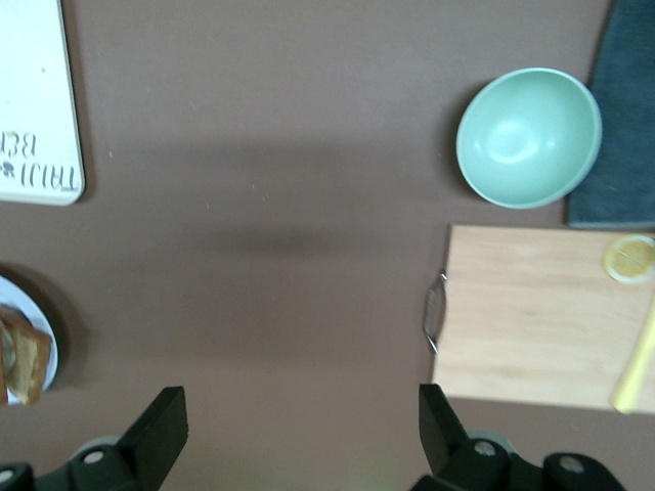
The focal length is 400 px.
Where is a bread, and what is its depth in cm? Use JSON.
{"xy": [26, 377], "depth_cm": 54.4}
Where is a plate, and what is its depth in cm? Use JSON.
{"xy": [12, 297], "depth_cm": 53.1}
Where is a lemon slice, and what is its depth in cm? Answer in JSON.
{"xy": [628, 260], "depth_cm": 44.8}
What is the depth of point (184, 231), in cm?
50.9
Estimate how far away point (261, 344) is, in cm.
54.8
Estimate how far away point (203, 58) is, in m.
0.441
